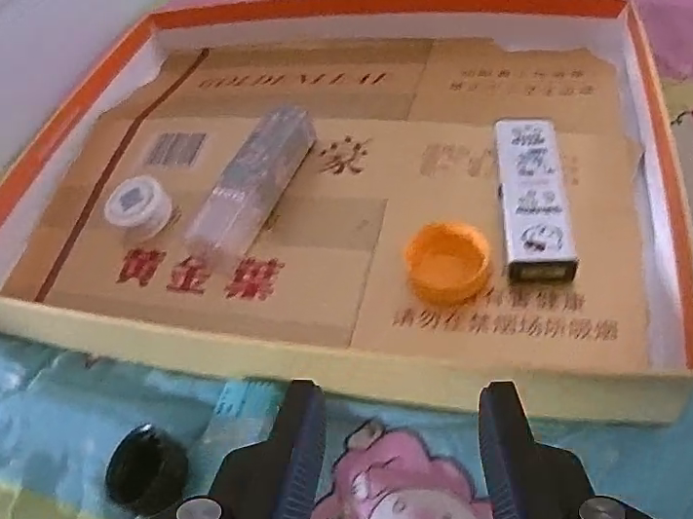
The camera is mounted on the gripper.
**Down or up: in the picture, where is the black cap at (147,467) compared with the orange cap at (449,263)?**
down

**Does the white rectangular tin at (537,185) span less than 1.2 cm in width?**
no

**Keeping the white round cap at (137,206) where it is, which way must the white rectangular tin at (537,185) be moved to reach it, right or left?**
left

